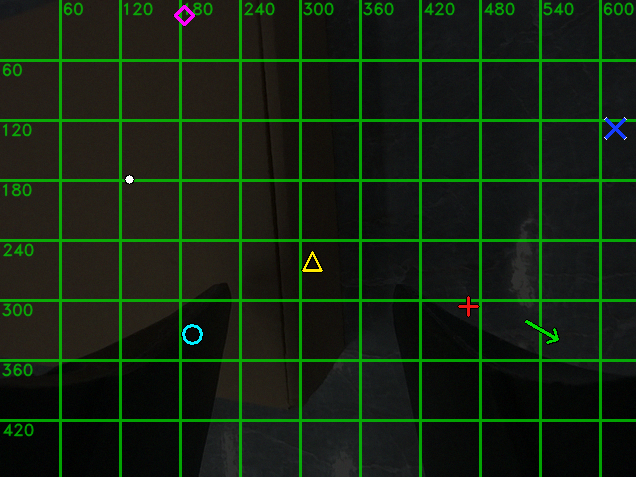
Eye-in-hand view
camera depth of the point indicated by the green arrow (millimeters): 174
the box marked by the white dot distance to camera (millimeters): 173
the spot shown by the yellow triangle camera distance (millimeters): 170
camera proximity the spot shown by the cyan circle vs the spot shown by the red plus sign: spot shown by the cyan circle
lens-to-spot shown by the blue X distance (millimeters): 154
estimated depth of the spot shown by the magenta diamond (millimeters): 151
